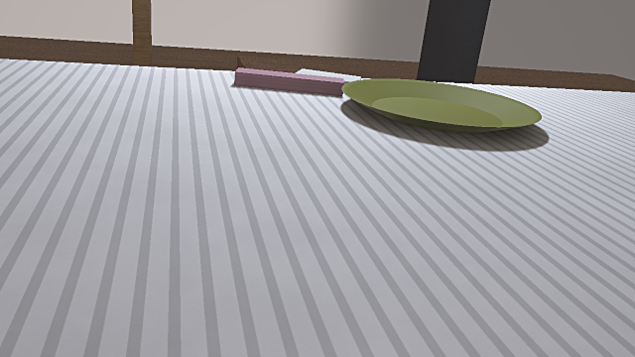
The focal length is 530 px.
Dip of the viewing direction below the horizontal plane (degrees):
21
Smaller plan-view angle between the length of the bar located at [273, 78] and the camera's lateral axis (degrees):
1
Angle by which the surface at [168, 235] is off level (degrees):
0
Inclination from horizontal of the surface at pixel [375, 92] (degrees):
23
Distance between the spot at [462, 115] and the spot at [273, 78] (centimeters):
20.3
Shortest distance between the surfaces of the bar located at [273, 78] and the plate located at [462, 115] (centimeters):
0.5
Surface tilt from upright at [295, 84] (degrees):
0
